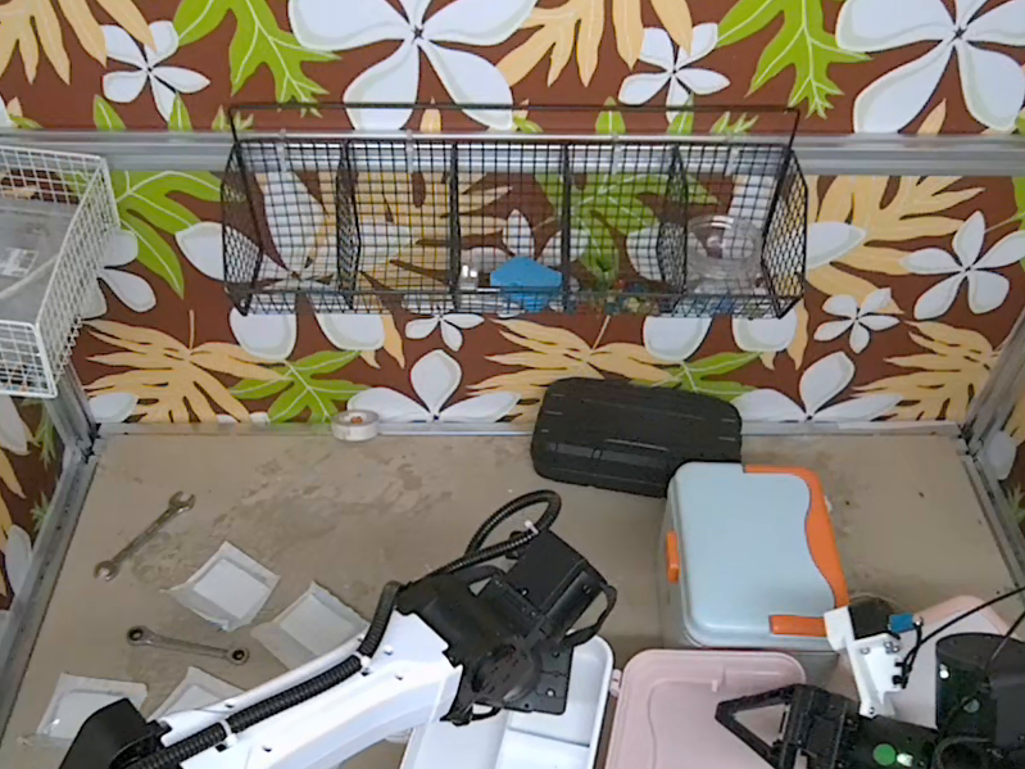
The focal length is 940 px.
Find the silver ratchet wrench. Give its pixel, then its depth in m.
(140, 636), 1.031 m
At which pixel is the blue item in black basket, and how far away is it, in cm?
(530, 285), 96.4 cm
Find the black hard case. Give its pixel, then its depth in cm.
(633, 434), 112.1 cm
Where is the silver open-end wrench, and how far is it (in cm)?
(177, 501), 115.6 cm
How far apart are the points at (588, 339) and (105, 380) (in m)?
0.626
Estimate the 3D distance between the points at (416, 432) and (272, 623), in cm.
34.7
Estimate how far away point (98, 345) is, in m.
1.156
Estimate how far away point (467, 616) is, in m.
0.612
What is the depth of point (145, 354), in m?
1.183
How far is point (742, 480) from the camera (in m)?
0.981
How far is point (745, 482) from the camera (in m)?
0.980
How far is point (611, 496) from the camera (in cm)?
114.5
